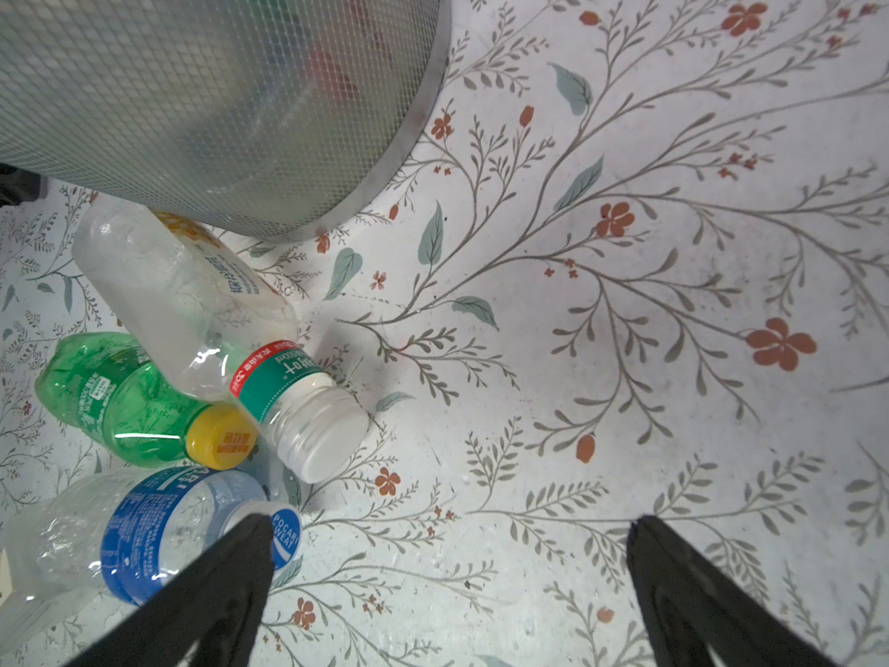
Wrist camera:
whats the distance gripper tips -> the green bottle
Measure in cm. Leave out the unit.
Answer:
20.9
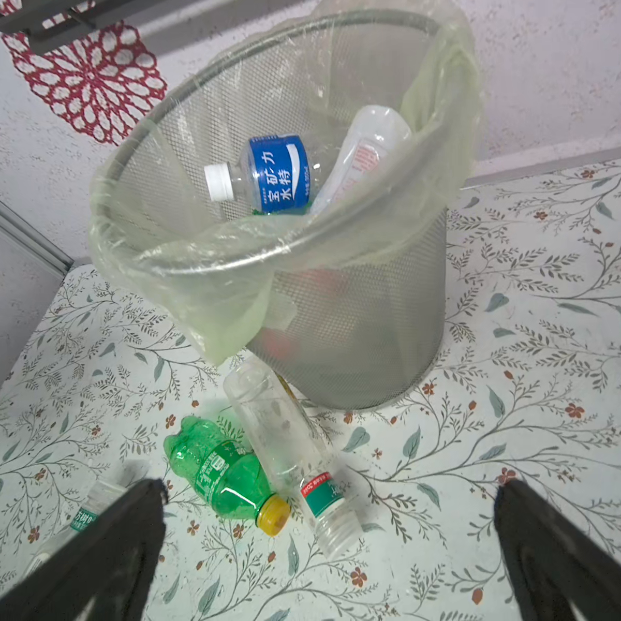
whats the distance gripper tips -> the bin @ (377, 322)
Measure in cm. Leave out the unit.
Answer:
17.3
